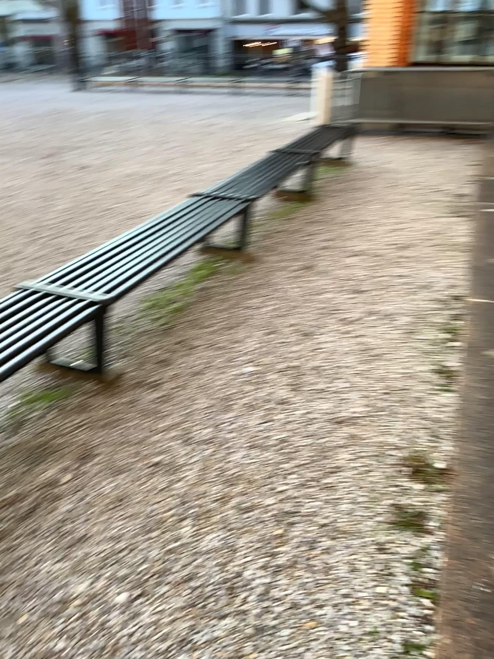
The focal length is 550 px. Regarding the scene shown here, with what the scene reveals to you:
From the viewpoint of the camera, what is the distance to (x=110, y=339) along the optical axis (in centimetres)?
319

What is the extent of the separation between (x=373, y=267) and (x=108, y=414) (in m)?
2.45

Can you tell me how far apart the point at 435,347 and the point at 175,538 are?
1.90 meters

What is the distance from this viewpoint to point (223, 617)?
167 cm

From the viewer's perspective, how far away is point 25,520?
6.61ft

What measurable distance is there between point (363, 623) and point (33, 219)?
4.43 m

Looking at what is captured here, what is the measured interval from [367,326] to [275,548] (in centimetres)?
177

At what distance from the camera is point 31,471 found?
2.24 meters

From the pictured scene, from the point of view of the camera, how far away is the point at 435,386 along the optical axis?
2783 mm

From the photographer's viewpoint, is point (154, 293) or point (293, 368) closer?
point (293, 368)

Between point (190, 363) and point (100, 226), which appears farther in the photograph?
point (100, 226)

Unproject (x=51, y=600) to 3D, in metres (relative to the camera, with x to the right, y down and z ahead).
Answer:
(-0.61, 0.87, 1.72)

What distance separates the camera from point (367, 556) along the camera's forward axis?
73.5 inches

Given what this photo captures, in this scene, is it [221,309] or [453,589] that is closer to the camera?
[453,589]

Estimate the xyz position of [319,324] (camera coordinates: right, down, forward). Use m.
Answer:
(0.45, 0.01, 3.38)

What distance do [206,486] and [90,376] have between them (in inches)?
41.8

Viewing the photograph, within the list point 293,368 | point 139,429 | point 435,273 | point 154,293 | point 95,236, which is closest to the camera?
point 139,429

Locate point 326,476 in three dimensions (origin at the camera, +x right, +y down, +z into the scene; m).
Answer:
(0.33, 0.63, 2.21)

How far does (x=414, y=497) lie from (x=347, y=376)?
86cm

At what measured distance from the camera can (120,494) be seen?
6.95 ft

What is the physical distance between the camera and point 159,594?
1.73 m

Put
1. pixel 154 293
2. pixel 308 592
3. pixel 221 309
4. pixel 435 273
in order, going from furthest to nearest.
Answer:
pixel 435 273
pixel 154 293
pixel 221 309
pixel 308 592

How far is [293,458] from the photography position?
231 cm
